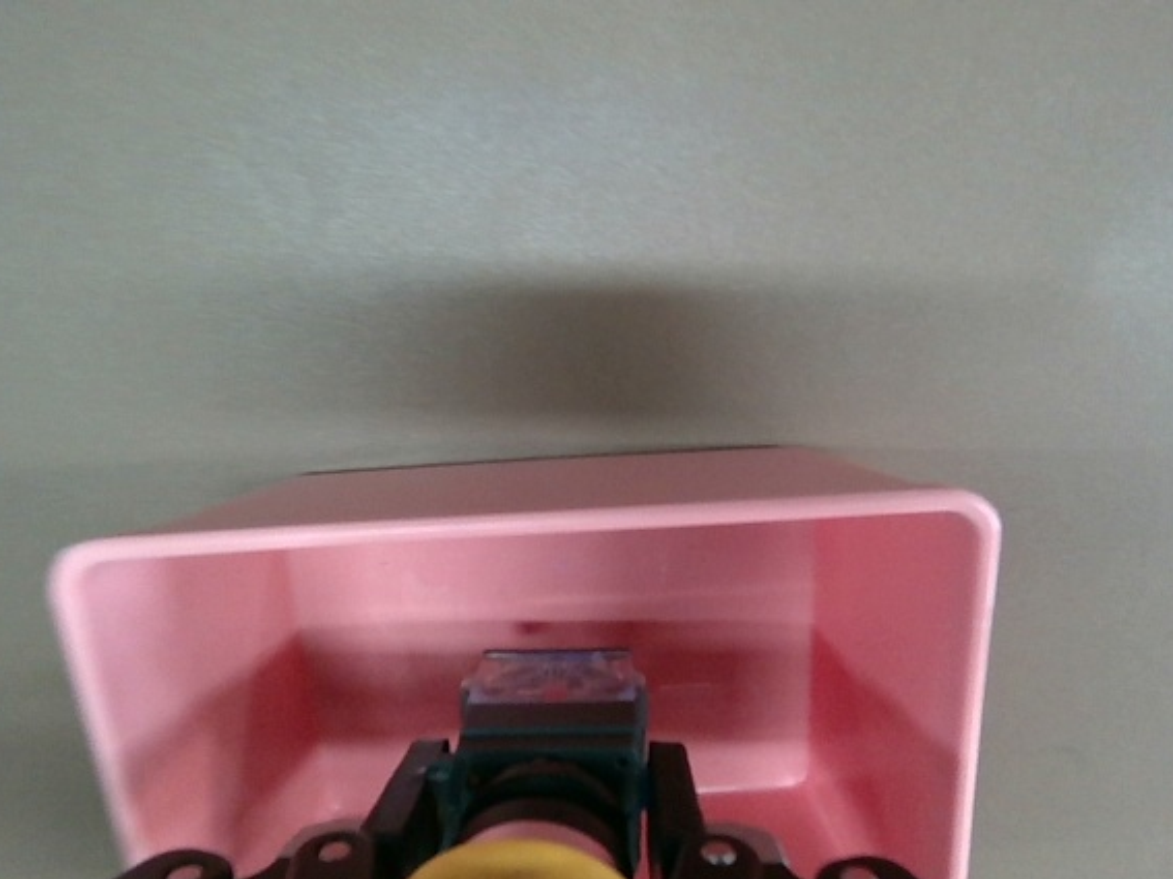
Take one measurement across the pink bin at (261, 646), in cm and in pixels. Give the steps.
Physical size ≈ 15.0 cm
Edge pixels: (64, 638), (983, 683)
Size in pixels = √((983 - 64)² + (683 - 638)²) = 920 px
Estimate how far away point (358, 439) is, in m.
0.19
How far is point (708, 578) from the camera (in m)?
0.20
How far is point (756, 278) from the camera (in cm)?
18.3
